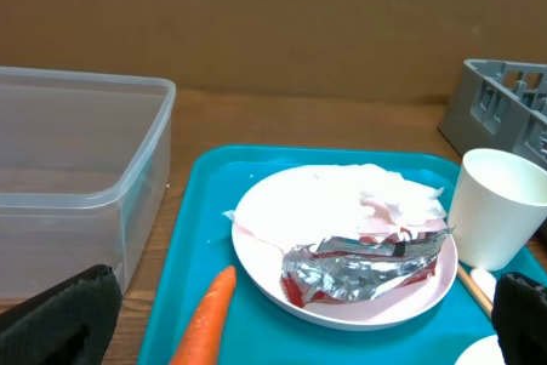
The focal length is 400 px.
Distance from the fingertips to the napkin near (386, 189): 268 millimeters.
